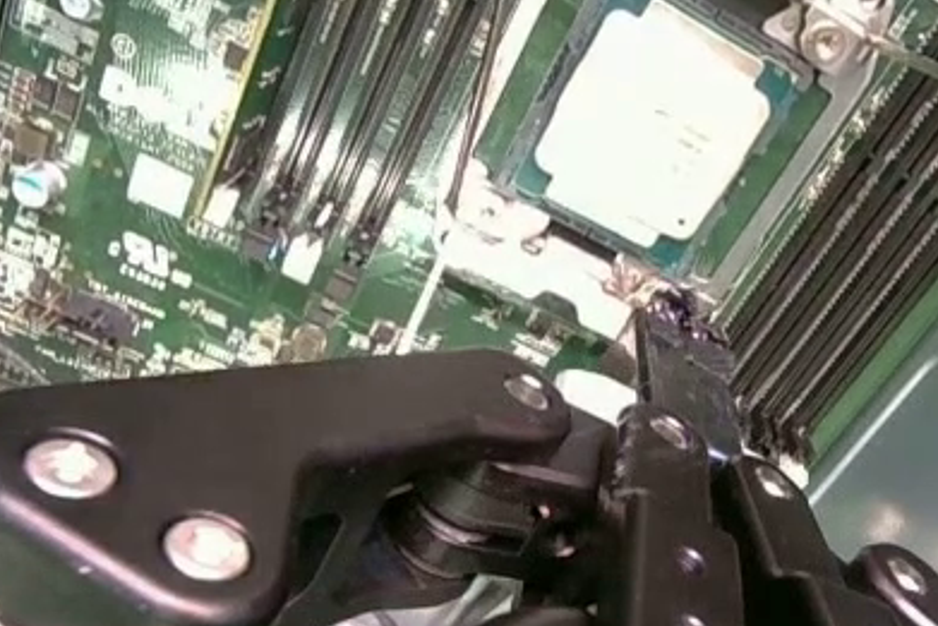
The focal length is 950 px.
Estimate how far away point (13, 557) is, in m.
0.065
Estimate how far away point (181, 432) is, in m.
0.079
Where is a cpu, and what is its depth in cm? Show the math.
Pixel: (658, 113)
Edge pixels: (596, 222), (708, 32)
Apparent size = sqrt((708 - 596)^2 + (222 - 32)^2) = 221 px
Physical size ≈ 4.8 cm
Depth = focal length * physical size / apparent size = 950 * 4.8 / 221 = 20.6 cm
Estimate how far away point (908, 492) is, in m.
0.231
